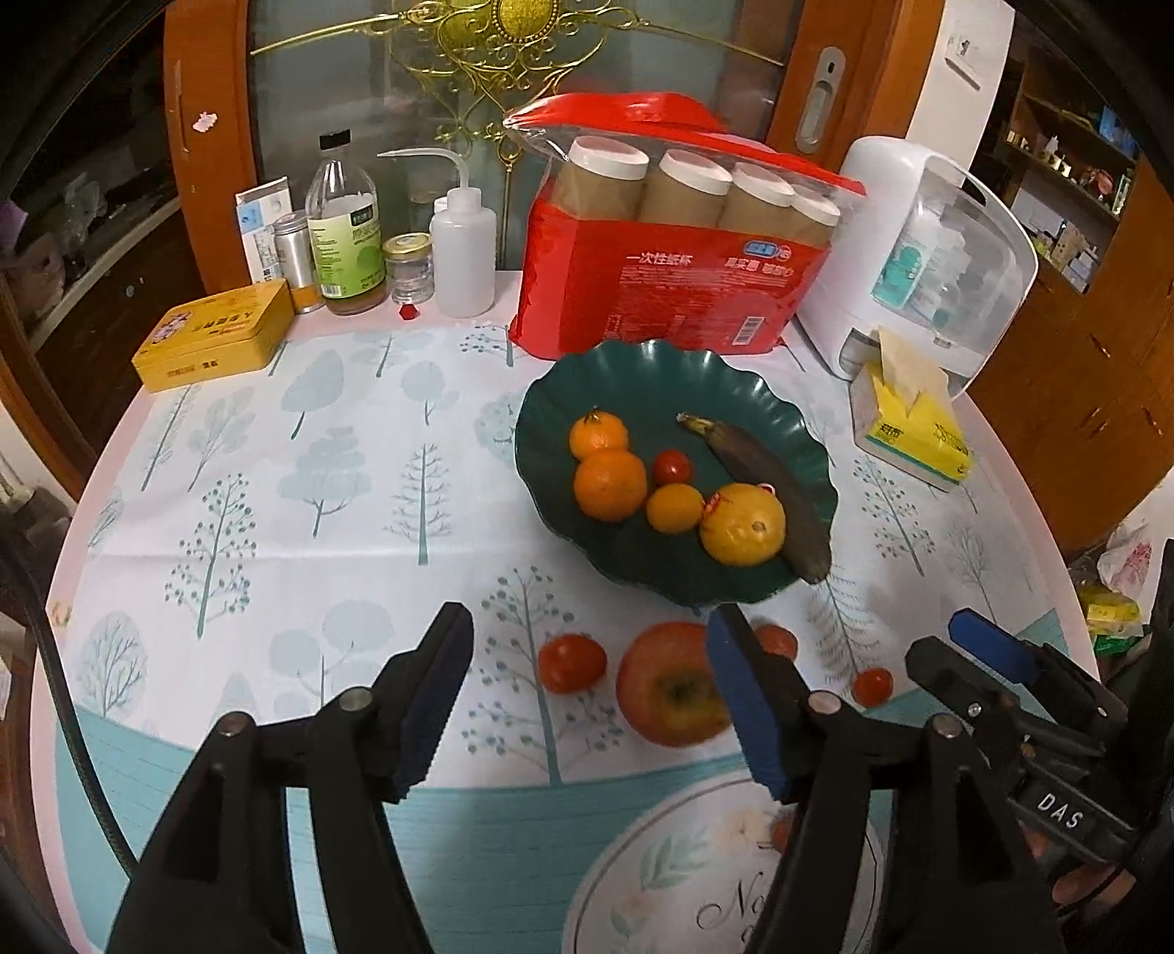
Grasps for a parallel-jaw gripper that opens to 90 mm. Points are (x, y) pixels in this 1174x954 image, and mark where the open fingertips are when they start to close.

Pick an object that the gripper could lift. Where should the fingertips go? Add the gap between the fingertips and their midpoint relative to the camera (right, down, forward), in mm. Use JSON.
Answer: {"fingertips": [[522, 647], [617, 688]], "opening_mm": 57, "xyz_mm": [-8, 93, 235]}

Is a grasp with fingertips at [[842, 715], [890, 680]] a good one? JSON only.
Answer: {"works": true}

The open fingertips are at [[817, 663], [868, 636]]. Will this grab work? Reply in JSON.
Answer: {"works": false, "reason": "misses"}

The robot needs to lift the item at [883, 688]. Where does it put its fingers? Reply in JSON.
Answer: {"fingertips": [[863, 651], [880, 728]]}

